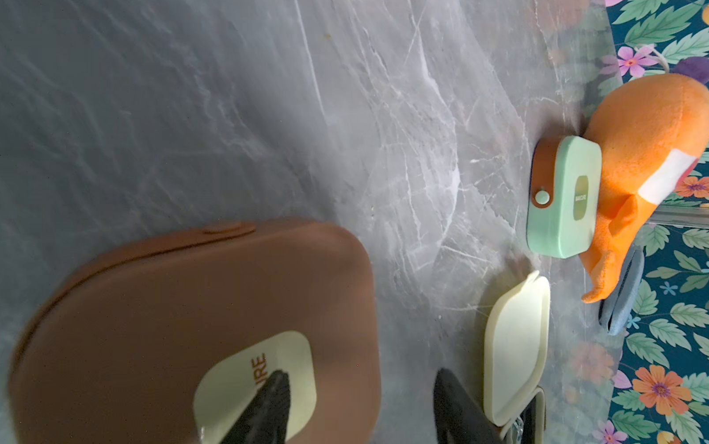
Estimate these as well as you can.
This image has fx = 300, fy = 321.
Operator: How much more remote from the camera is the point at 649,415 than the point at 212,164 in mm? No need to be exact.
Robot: 503 mm
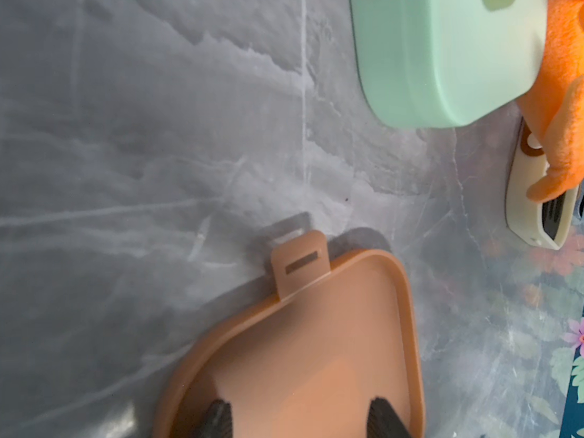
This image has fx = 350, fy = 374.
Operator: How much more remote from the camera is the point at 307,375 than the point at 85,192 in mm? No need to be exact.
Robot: 44 mm
